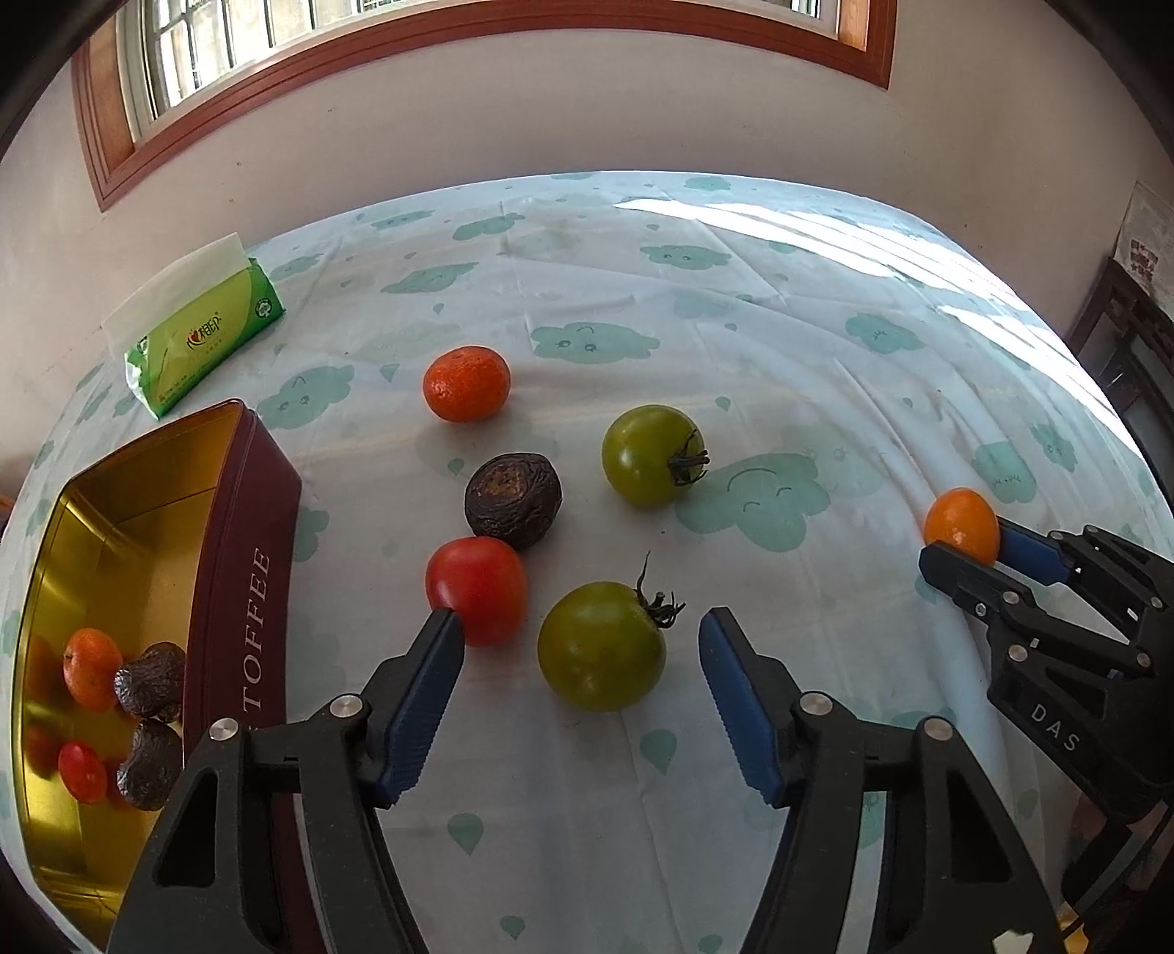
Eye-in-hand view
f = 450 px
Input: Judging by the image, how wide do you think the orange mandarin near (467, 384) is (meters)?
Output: approx. 0.039 m
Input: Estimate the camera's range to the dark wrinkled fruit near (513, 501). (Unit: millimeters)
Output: approx. 146 mm
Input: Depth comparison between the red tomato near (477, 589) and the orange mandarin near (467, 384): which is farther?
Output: the orange mandarin
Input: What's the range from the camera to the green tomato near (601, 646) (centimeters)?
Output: approx. 10.6 cm
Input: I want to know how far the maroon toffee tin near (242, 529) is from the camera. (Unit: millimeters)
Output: approx. 125 mm
